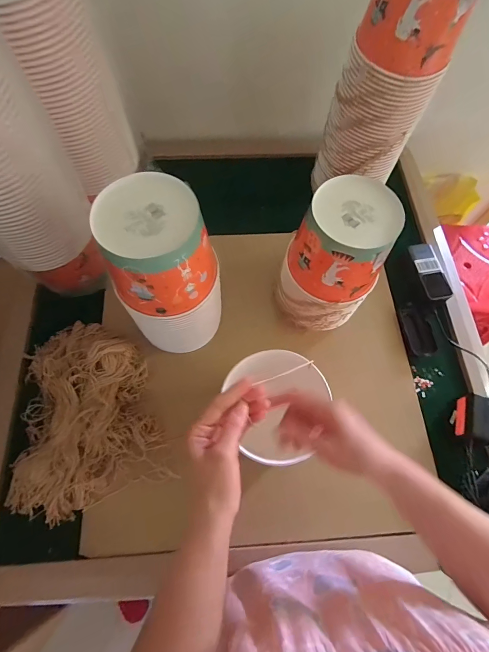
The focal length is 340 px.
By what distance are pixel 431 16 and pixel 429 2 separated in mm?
16

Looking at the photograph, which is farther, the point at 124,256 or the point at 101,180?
the point at 101,180

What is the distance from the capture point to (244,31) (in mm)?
752

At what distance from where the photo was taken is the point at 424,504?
32.6 centimetres

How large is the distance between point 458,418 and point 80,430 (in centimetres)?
64.3

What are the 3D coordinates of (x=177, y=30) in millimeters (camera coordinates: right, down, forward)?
(-145, -639, 732)

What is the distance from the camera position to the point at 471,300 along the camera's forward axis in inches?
36.14

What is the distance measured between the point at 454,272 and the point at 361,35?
18.96 inches

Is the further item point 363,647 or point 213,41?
point 213,41

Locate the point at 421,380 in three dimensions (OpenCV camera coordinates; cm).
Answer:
(34.1, 10.6, 65.5)

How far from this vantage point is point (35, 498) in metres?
0.536

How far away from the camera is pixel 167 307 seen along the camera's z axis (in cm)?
47.9

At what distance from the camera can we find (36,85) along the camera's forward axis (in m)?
0.442

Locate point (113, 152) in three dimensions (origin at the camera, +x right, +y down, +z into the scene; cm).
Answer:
(-22.1, -29.2, 57.0)

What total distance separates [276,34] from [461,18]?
42.1 cm

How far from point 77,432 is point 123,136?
51.0 centimetres

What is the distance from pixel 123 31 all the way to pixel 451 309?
89.0 centimetres

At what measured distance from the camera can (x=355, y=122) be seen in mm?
626

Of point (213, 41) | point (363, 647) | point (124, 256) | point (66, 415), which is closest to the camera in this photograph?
point (363, 647)

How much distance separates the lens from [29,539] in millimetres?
552

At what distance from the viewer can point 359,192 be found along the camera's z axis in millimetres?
492

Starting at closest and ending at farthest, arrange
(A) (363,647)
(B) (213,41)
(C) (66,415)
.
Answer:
1. (A) (363,647)
2. (C) (66,415)
3. (B) (213,41)

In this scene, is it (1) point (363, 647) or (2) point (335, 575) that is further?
(2) point (335, 575)
